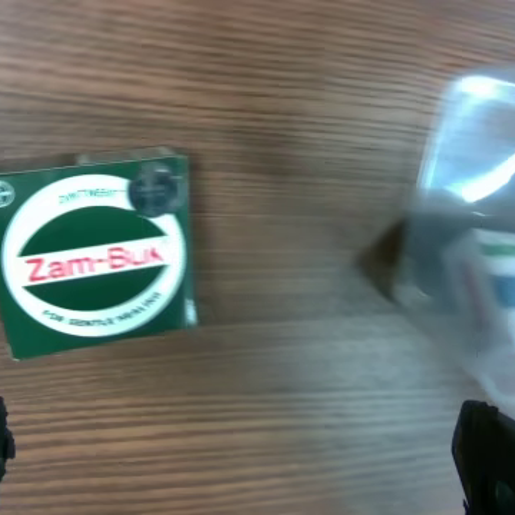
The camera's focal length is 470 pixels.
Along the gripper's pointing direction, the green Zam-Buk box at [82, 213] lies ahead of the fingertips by 64 millimeters.
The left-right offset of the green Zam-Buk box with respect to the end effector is 46 millimeters to the left.
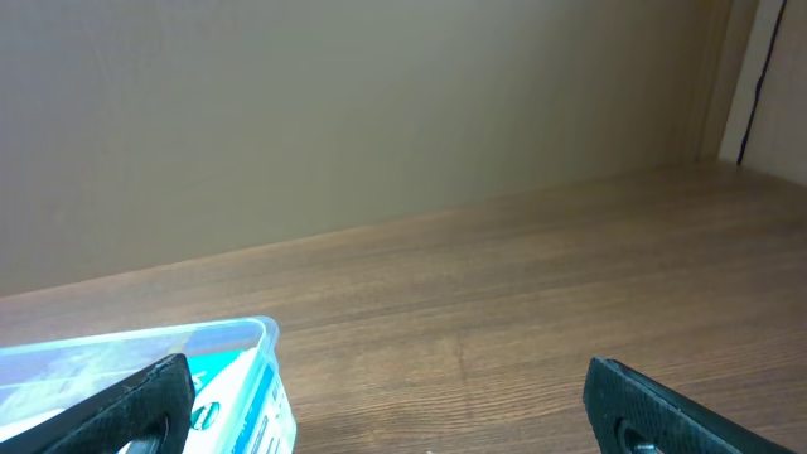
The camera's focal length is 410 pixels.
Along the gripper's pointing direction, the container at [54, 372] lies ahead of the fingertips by 144 millimeters.
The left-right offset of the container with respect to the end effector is 245 millimeters to the left.
